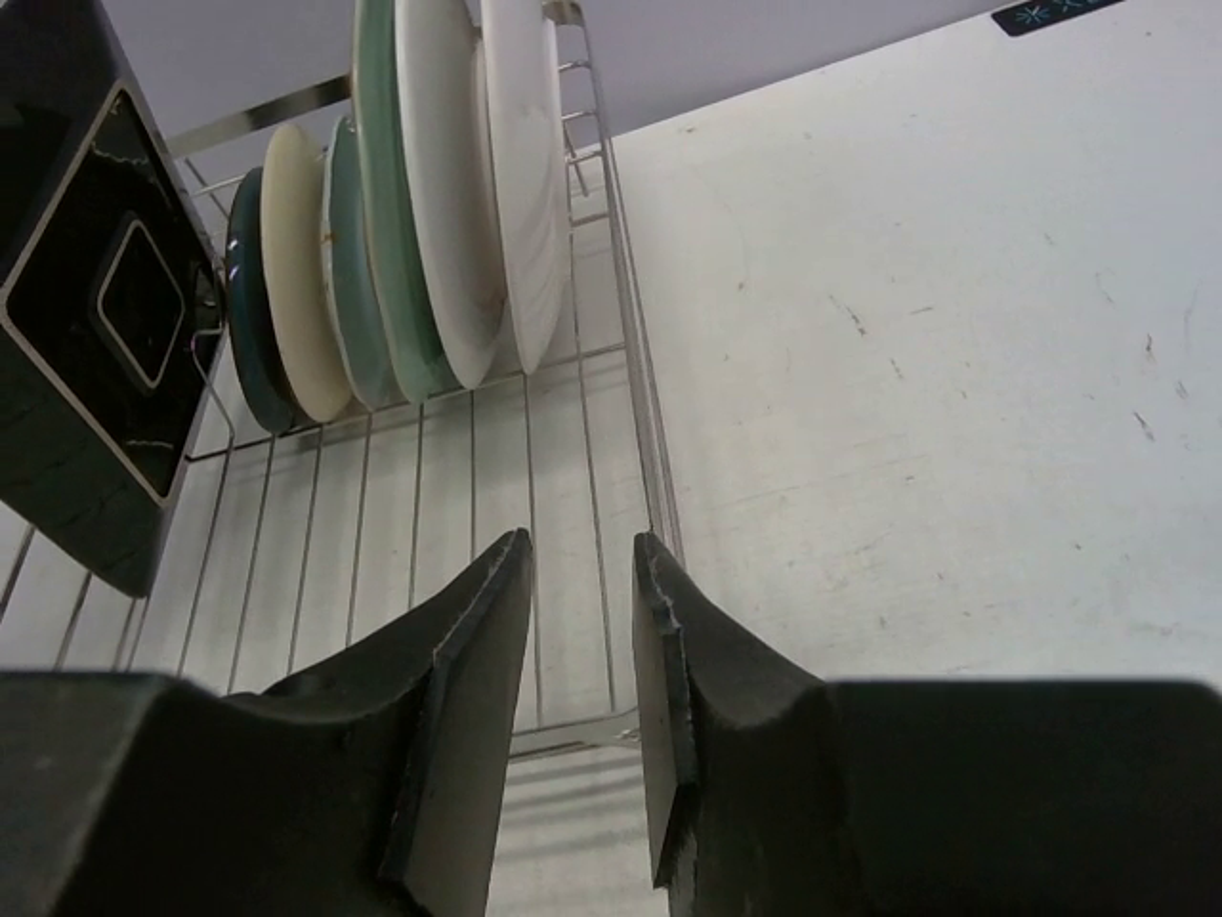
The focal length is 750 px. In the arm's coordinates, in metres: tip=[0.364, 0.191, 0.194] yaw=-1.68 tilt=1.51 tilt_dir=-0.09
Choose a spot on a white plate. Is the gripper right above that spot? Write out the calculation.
White plate: pixel (434, 33)
Where the gripper would land: (730, 766)
Error right in the image ≈ -0.050 m
Error up in the image ≈ 0.201 m
Image right, in the arm's axes = (cos(yaw), sin(yaw)) = (cos(-1.68), sin(-1.68)) = (-0.109, -0.994)
Image up, in the arm's axes = (-sin(yaw), cos(yaw)) = (0.994, -0.109)
Move = error right × image right + error up × image up = -0.050 × (-0.109, -0.994) + 0.201 × (0.994, -0.109) = (0.205, 0.028) m
New position = tip + move = (0.364, 0.191) + (0.205, 0.028) = (0.569, 0.219) m
Distance to move = √(0.205² + 0.028²) = 0.207 m
Lined up (within 0.02 m)? 0.207 ≥ 0.02, so no
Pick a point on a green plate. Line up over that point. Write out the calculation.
Green plate: pixel (417, 358)
Where the gripper would land: (730, 766)
Error right in the image ≈ -0.103 m
Error up in the image ≈ 0.152 m
Image right, in the arm's axes = (cos(yaw), sin(yaw)) = (cos(-1.68), sin(-1.68)) = (-0.109, -0.994)
Image up, in the arm's axes = (-sin(yaw), cos(yaw)) = (0.994, -0.109)
Move = error right × image right + error up × image up = -0.103 × (-0.109, -0.994) + 0.152 × (0.994, -0.109) = (0.162, 0.086) m
New position = tip + move = (0.364, 0.191) + (0.162, 0.086) = (0.526, 0.277) m
Distance to move = √(0.162² + 0.086²) = 0.183 m
Lined up before moving (within 0.02 m)? 0.183 ≥ 0.02, so no
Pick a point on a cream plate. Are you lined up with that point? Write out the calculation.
Cream plate: pixel (291, 205)
Where the gripper would land: (730, 766)
Error right in the image ≈ -0.149 m
Error up in the image ≈ 0.211 m
Image right, in the arm's axes = (cos(yaw), sin(yaw)) = (cos(-1.68), sin(-1.68)) = (-0.109, -0.994)
Image up, in the arm's axes = (-sin(yaw), cos(yaw)) = (0.994, -0.109)
Move = error right × image right + error up × image up = -0.149 × (-0.109, -0.994) + 0.211 × (0.994, -0.109) = (0.226, 0.125) m
New position = tip + move = (0.364, 0.191) + (0.226, 0.125) = (0.590, 0.316) m
Distance to move = √(0.226² + 0.125²) = 0.258 m
Lined up (within 0.02 m)? 0.258 ≥ 0.02, so no
